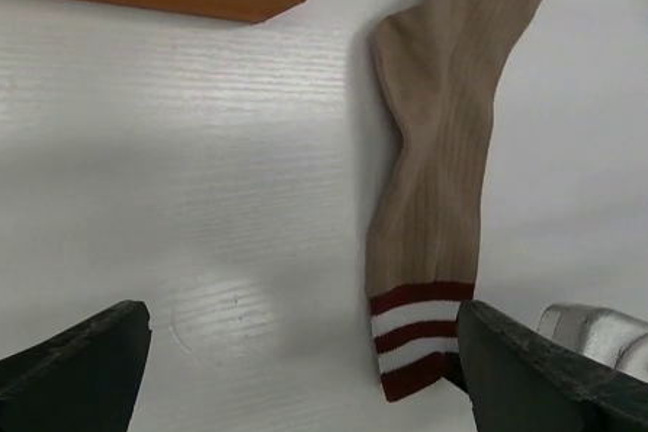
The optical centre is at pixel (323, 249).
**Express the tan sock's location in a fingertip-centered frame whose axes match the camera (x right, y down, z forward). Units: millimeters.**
[67, -118, 137]

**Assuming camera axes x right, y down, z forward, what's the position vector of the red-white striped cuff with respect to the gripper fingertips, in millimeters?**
[55, 19, 156]

